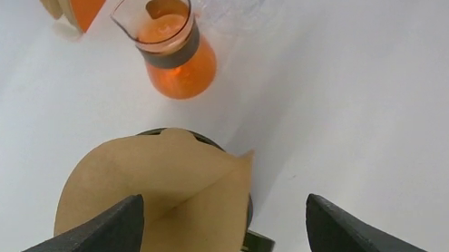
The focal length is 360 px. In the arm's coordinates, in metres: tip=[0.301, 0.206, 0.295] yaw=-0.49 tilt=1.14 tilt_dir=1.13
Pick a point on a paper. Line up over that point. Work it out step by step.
Paper: at (192, 184)
Where the gripper would land: (233, 212)
Error right in the picture ≈ -0.022 m
Error up in the picture ≈ 0.016 m
Picture right, in the arm's axes = (cos(yaw), sin(yaw)) = (cos(-0.49), sin(-0.49)) = (0.882, -0.471)
Picture up, in the arm's axes = (-sin(yaw), cos(yaw)) = (0.471, 0.882)
Move = error right * picture right + error up * picture up = -0.022 * (0.882, -0.471) + 0.016 * (0.471, 0.882) = (-0.012, 0.024) m
Goal = tip + move = (0.301, 0.206) + (-0.012, 0.024) = (0.289, 0.230) m
Length of the move = sqrt((-0.012)^2 + 0.024^2) = 0.027 m
Already lined up (within 0.02 m)? 0.027 >= 0.02, so no
